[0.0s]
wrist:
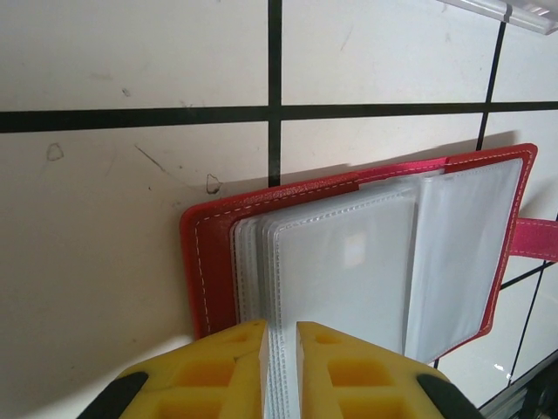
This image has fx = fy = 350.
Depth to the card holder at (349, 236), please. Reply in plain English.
Around 102 millimetres.

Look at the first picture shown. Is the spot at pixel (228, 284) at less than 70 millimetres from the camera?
No

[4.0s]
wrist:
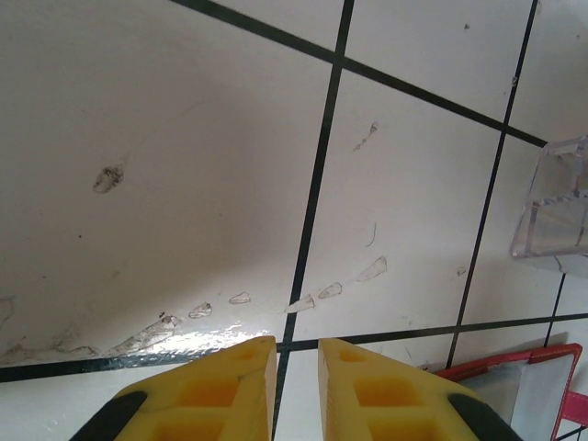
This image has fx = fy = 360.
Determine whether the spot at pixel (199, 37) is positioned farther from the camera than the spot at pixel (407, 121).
No

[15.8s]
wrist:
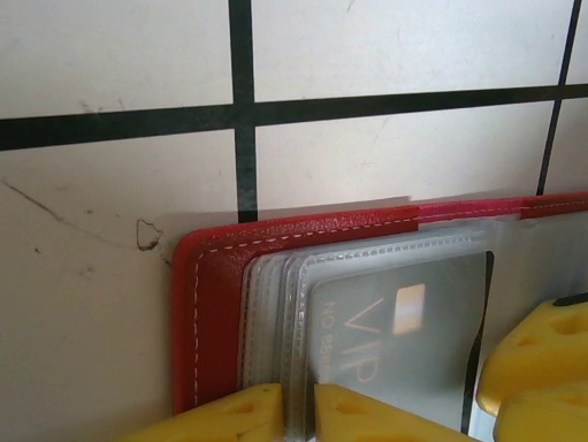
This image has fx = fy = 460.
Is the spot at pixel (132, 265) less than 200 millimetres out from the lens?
Yes

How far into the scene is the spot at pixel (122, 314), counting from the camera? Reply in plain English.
Around 73 millimetres.

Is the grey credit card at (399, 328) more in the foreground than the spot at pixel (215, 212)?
No

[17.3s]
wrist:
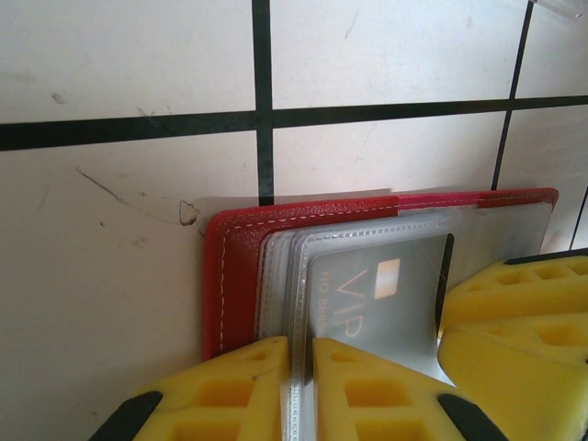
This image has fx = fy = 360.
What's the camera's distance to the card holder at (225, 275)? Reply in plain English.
79 millimetres, roughly.

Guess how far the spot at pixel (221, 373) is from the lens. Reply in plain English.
I'd say 71 millimetres.

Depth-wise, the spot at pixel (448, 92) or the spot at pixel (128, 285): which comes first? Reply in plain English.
Going with the spot at pixel (128, 285).

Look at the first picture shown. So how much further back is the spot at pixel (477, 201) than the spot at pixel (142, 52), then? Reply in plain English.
It's 67 millimetres deeper.

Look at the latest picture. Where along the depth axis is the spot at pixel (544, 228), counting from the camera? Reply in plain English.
That's 161 millimetres.

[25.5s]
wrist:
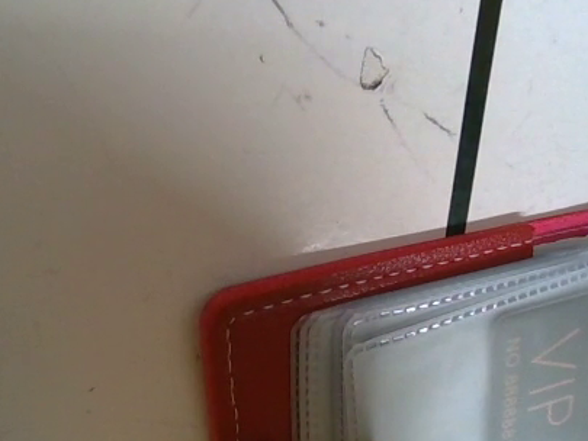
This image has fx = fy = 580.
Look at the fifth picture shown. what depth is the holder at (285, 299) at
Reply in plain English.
About 80 millimetres from the camera.

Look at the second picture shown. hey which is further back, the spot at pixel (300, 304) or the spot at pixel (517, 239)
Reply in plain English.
My answer is the spot at pixel (517, 239).

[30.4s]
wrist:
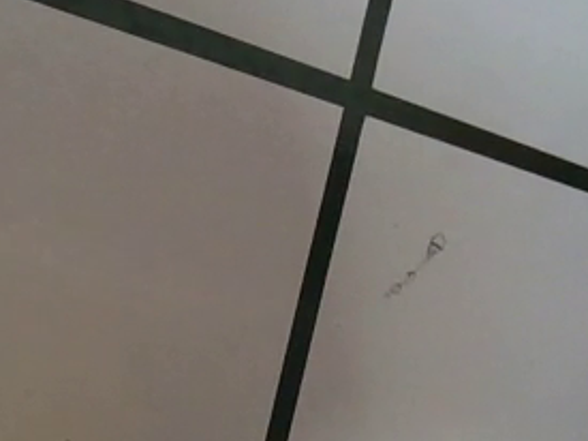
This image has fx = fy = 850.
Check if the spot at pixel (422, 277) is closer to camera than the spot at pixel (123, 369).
No

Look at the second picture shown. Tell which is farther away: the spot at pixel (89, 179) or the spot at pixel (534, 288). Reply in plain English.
The spot at pixel (534, 288), by depth.

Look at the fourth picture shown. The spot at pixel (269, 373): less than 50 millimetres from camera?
No

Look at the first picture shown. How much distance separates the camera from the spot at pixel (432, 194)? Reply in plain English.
About 122 millimetres.

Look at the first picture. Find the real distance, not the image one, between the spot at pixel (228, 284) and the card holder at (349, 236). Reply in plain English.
approx 37 millimetres

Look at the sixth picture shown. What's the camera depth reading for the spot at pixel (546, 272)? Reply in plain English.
I'd estimate 148 millimetres.

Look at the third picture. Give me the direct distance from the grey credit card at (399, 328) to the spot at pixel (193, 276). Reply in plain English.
Just about 51 millimetres.

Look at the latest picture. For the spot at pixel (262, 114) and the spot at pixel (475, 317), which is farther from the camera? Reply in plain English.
That would be the spot at pixel (475, 317).

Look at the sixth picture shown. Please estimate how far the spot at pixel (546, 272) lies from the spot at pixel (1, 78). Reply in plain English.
~95 millimetres

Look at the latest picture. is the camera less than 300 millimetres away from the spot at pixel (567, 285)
Yes

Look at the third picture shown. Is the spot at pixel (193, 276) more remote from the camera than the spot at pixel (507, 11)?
No

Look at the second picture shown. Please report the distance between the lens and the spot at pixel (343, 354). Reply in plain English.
The camera is 80 millimetres from the spot at pixel (343, 354).

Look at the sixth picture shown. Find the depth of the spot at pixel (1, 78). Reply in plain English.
Estimated at 101 millimetres.

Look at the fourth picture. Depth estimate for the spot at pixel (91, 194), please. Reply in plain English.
Around 63 millimetres.

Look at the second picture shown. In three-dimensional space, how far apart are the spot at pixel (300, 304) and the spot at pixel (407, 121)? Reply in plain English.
Roughly 80 millimetres in a straight line.

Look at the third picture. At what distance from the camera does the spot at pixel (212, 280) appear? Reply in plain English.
It's roughly 77 millimetres from the lens.

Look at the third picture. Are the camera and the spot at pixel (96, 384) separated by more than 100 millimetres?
No

